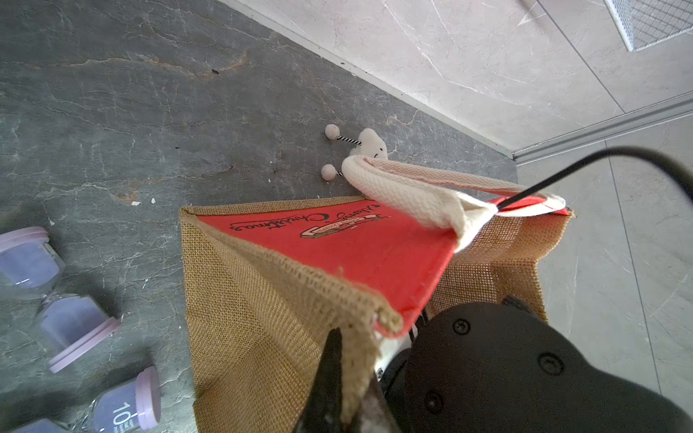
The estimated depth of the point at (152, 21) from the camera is 27.8 cm.
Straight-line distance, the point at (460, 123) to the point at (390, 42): 28.5 cm.
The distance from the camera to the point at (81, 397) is 20.5 cm.
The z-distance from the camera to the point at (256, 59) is 33.8 cm.
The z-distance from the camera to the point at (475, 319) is 9.0 cm.
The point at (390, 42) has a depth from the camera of 40.3 cm.
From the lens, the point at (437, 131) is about 53.5 cm away.
